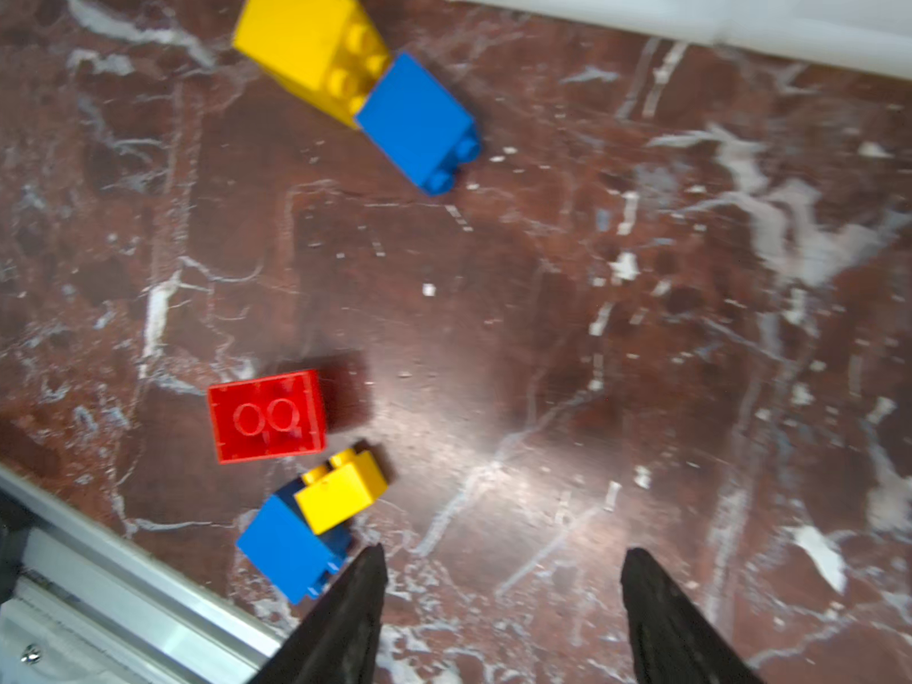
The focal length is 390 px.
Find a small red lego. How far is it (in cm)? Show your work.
Pixel: (267, 414)
Endpoints: (261, 378), (274, 457)
Size in the image = √((274 − 261)² + (457 − 378)²) = 80 px
Real size ≈ 3.2 cm
Distance from the camera = focal length × real size / size in the image = 390 × 3.2 / 80 = 15.6 cm
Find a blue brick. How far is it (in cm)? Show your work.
Pixel: (415, 122)
Endpoints: (389, 157), (451, 95)
Size in the image = √((451 − 389)² + (157 − 95)²) = 88 px
Real size ≈ 3.2 cm
Distance from the camera = focal length × real size / size in the image = 390 × 3.2 / 88 = 14.2 cm
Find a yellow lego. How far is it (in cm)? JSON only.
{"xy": [313, 41], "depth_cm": 13.8}
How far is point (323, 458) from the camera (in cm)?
18.3
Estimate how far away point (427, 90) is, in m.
0.148
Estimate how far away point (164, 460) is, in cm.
19.7
